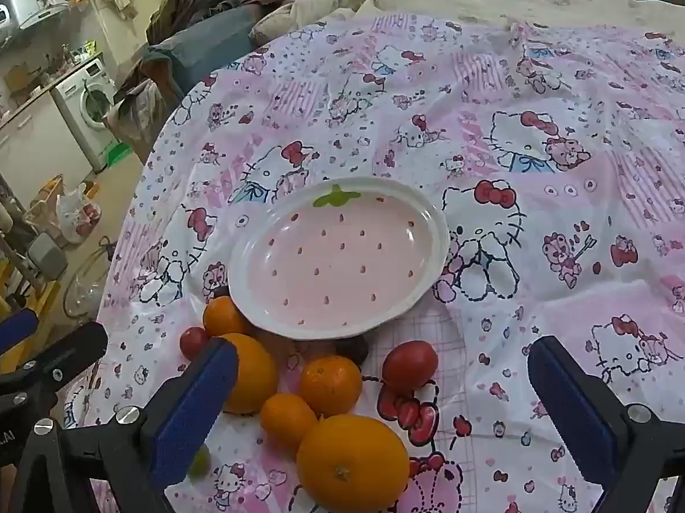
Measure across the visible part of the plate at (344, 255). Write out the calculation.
True span ≈ 19.3 cm
Edge pixels: (228, 279), (448, 238)
Span in the image = √((448 - 228)² + (279 - 238)²) = 224 px
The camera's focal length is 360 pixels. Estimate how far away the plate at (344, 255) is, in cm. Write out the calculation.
Distance = focal length · true span / span in the image = 360 · 19.3 / 224 = 31.0 cm
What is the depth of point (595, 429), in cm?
6.1
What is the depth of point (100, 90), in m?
1.90
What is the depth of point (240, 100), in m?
0.55
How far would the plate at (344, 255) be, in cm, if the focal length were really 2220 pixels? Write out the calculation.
Distance = focal length · true span / span in the image = 2220 · 19.3 / 224 = 191.3 cm
